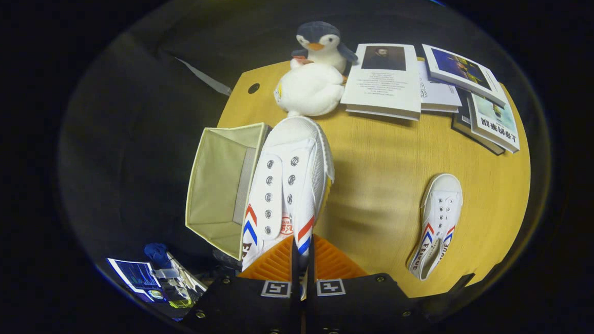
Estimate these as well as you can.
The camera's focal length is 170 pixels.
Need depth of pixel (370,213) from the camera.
approximately 12 inches
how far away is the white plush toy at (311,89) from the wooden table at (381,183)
approximately 11 inches
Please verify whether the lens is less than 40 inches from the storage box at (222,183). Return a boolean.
true
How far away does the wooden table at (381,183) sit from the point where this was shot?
approximately 12 inches
